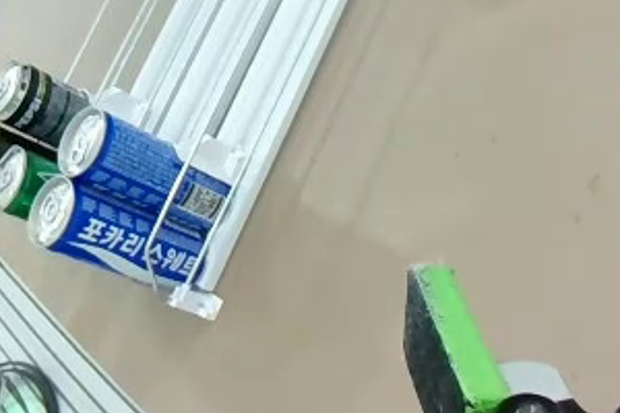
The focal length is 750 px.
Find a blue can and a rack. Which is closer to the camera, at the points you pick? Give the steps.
Blue can: pixel (83, 226), depth: about 49.4 cm
Rack: pixel (218, 56), depth: about 67.1 cm
Depths: 49.4 < 67.1
Closer: blue can
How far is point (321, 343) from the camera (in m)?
0.481
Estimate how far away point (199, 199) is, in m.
0.555
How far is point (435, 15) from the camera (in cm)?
53.2
